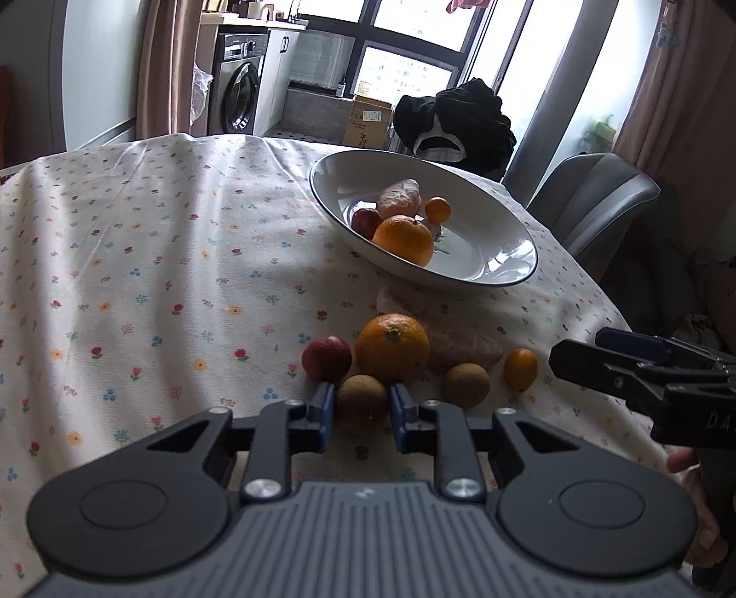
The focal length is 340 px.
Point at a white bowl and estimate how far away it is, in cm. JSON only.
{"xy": [502, 258], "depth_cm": 28.7}
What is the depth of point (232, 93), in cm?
133.0
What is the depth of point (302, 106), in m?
2.318
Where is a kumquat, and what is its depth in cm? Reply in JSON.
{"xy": [521, 368], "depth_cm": 19.6}
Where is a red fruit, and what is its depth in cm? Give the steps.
Position in the image: (327, 358)
Edges: (301, 361), (352, 359)
Size in pixels = sqrt((352 - 301)^2 + (361 - 359)^2) = 51 px
Actual size ≈ 2.5 cm
Distance = focal length * actual size / size in pixels = 340 * 2.5 / 51 = 16.7 cm
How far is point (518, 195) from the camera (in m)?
1.186
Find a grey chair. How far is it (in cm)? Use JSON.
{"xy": [594, 203], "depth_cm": 88.7}
